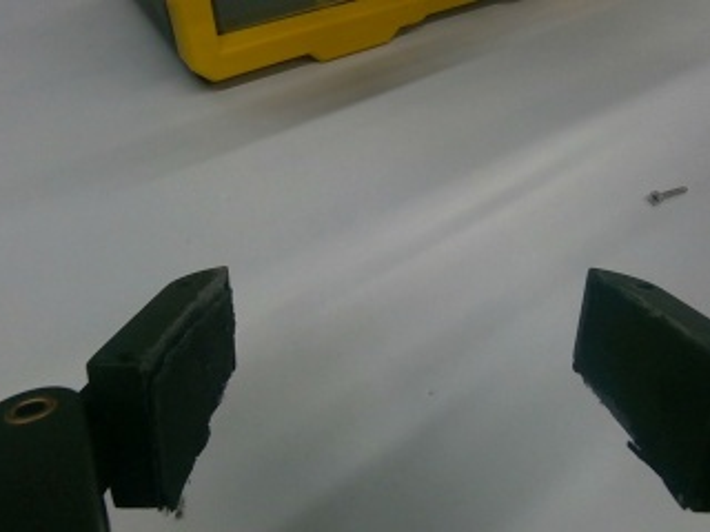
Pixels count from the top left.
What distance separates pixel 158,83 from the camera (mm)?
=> 283 millimeters
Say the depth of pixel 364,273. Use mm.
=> 210 millimeters
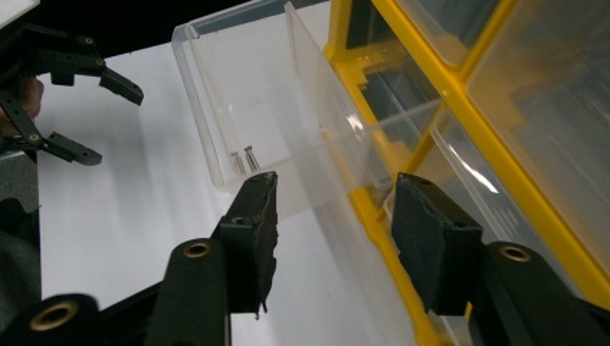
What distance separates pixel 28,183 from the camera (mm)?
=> 1098 millimeters
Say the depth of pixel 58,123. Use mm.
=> 400 millimeters
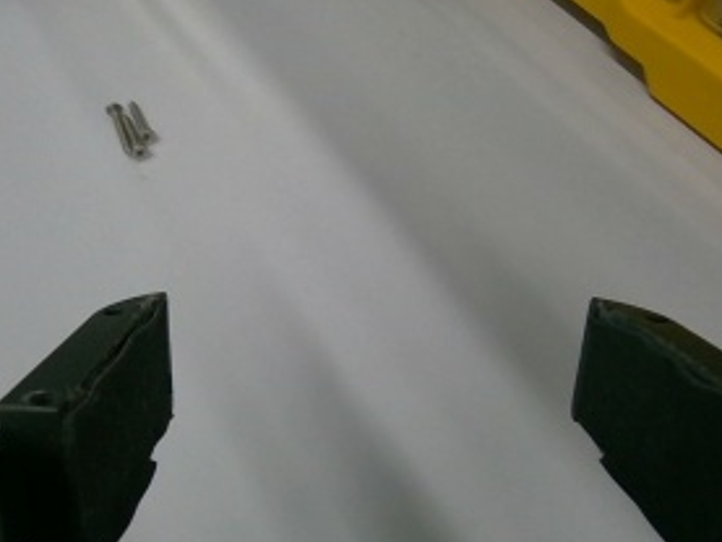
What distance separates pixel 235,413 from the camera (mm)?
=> 172 millimeters
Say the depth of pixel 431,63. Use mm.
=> 238 millimeters
